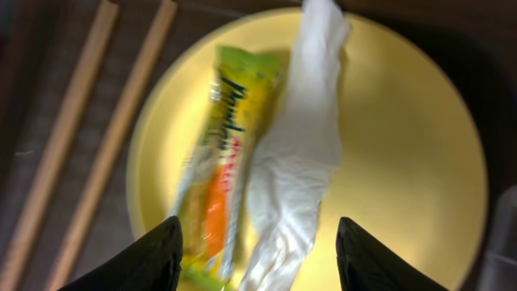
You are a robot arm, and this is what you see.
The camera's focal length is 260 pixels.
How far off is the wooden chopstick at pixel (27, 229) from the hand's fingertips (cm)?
17.1 cm
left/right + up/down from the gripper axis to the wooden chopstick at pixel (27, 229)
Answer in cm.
left by 15.1 cm, then down by 5.2 cm
